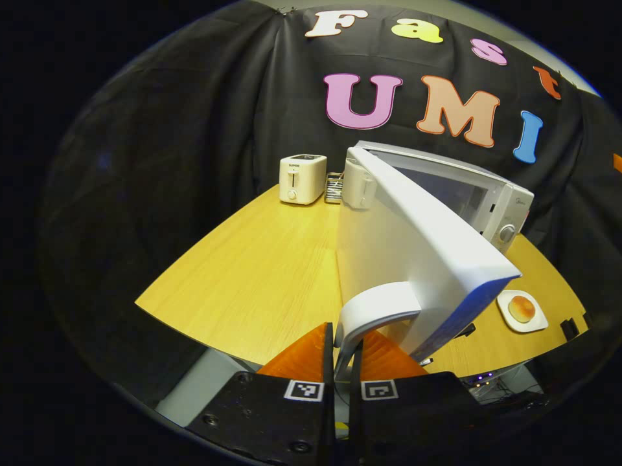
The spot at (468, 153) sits 586mm from the camera.
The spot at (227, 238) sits 479mm from the camera.
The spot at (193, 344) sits 688mm from the camera.
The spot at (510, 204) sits 268mm from the camera.
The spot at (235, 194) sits 877mm from the camera.
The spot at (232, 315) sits 283mm from the camera.
